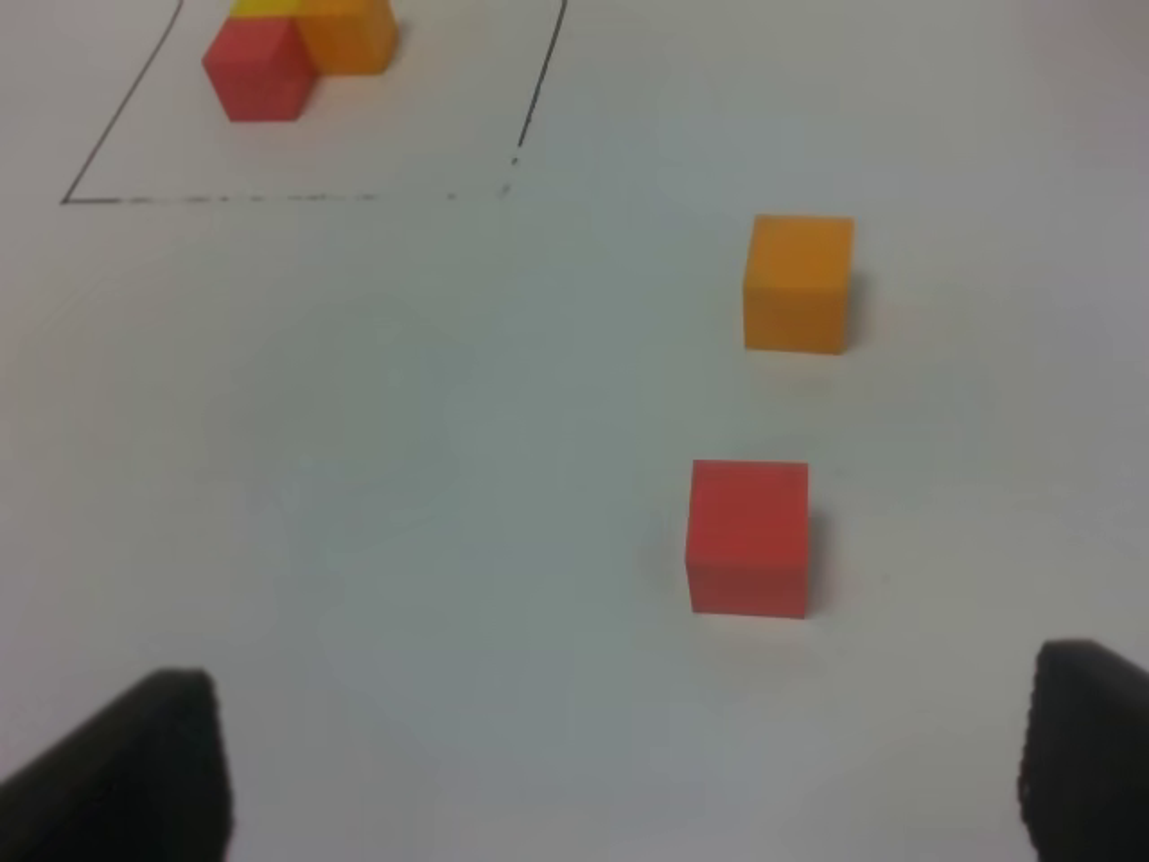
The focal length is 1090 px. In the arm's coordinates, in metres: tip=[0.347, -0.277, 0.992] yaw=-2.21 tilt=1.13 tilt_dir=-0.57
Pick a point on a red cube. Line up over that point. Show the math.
Red cube: pixel (749, 536)
Where the gripper would land: below the image
Error right in the image ≈ 0.034 m
Error up in the image ≈ 0.157 m
Image right, in the arm's axes = (cos(yaw), sin(yaw)) = (cos(-2.21), sin(-2.21)) = (-0.597, -0.803)
Image up, in the arm's axes = (-sin(yaw), cos(yaw)) = (0.803, -0.597)
Move = error right * image right + error up * image up = 0.034 * (-0.597, -0.803) + 0.157 * (0.803, -0.597) = (0.106, -0.121) m
New position = tip + move = (0.347, -0.277) + (0.106, -0.121) = (0.453, -0.398) m
Length of the move = sqrt(0.106^2 + (-0.121)^2) = 0.161 m
Already lined up (within 0.02 m)? 0.161 >= 0.02, so no
